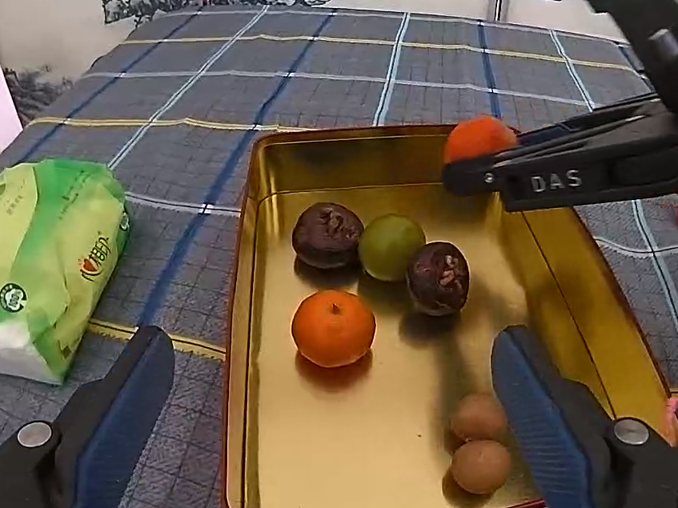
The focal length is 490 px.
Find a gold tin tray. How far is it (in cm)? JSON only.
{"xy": [330, 454], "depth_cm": 19.8}
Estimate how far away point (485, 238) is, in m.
0.302
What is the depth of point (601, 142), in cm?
14.4
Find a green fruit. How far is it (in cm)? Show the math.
Location: (387, 244)
Edge pixels: (371, 275), (406, 217)
Size in the image = sqrt((406 - 371)^2 + (275 - 217)^2) = 68 px
Physical size ≈ 3.6 cm
Distance from the camera = focal length * physical size / size in the image = 490 * 3.6 / 68 = 25.9 cm
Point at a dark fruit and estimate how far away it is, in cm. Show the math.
Location: (437, 270)
Edge pixels: (438, 242), (438, 315)
Size in the image = 315 - 242 = 73 px
Physical size ≈ 3.7 cm
Distance from the camera = focal length * physical size / size in the image = 490 * 3.7 / 73 = 24.8 cm
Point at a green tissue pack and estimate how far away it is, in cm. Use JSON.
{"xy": [14, 280], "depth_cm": 21.5}
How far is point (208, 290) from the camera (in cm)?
27.3
